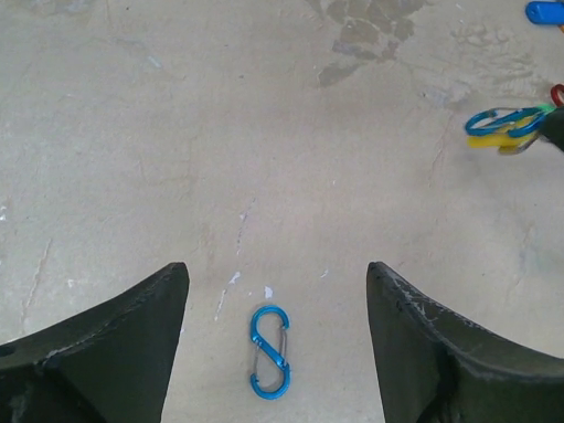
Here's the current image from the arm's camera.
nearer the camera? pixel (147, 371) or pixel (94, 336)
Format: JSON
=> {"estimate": "pixel (94, 336)"}
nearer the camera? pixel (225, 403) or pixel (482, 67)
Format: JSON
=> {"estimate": "pixel (225, 403)"}
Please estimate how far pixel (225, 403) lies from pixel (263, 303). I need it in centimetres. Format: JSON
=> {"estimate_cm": 5.9}
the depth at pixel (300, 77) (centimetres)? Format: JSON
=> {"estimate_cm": 28.5}
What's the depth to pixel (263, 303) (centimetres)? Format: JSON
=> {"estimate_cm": 25.8}
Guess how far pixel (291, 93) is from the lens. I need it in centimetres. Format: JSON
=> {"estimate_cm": 28.2}
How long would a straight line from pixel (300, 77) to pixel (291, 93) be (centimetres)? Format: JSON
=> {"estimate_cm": 1.3}
